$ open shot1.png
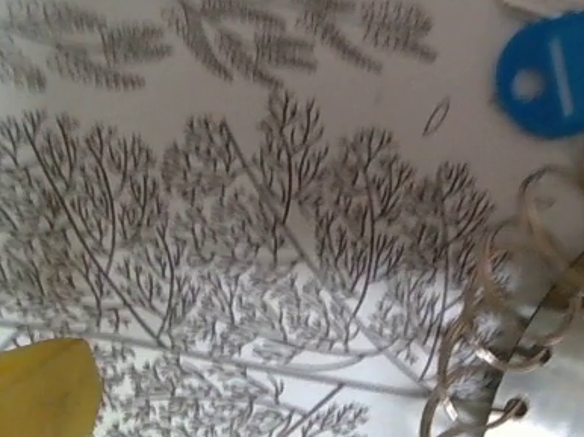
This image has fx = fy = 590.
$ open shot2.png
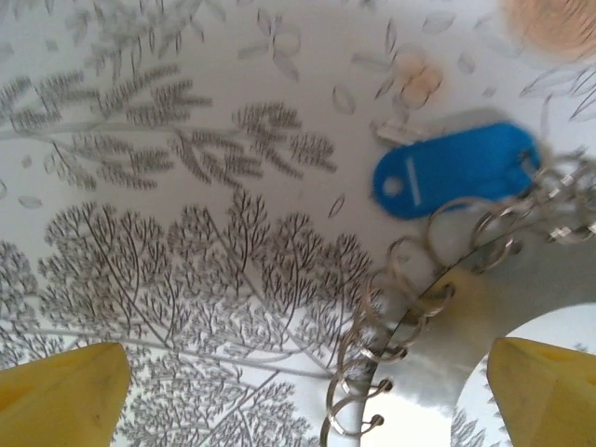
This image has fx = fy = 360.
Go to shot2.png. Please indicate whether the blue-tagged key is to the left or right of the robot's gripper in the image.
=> right
